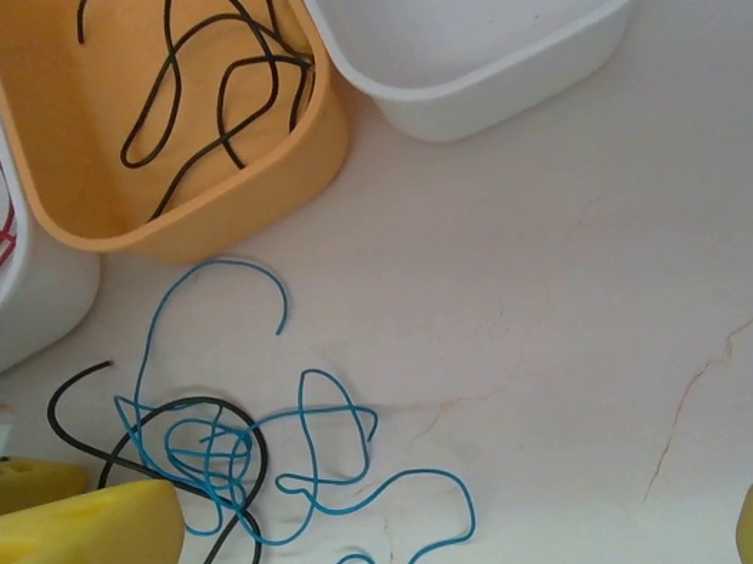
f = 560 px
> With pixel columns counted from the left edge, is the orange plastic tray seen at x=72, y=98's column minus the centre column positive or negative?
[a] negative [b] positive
a
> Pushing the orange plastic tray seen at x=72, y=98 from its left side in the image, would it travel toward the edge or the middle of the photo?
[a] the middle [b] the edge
a
